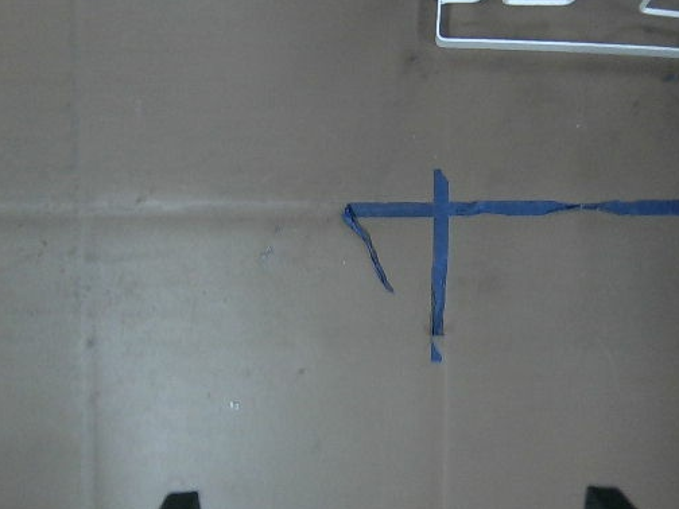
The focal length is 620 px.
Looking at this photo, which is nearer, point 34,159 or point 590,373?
point 590,373

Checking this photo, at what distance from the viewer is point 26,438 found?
45.0cm

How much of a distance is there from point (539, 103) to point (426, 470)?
260 mm

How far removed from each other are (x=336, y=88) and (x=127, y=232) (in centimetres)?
17.6

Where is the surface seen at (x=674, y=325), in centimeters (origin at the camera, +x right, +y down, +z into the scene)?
(22.1, 4.7, 40.8)

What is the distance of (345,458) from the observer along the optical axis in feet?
1.410

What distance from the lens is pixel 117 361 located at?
17.42 inches

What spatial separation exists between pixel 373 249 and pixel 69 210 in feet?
0.710

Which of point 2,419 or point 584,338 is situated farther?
point 2,419

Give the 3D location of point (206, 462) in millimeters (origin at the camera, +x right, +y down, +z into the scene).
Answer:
(-94, 148, 439)

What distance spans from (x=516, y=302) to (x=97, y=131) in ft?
1.023

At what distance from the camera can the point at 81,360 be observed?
17.51 inches

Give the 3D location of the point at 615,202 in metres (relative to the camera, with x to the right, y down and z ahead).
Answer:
(0.181, -0.034, 0.410)

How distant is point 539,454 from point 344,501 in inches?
5.44

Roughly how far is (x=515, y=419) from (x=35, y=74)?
0.409 metres

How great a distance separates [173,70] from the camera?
43.4 centimetres

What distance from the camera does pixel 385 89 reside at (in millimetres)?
422

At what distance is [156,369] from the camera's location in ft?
1.444

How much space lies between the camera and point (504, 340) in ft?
1.372

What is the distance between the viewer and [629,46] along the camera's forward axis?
0.403 metres
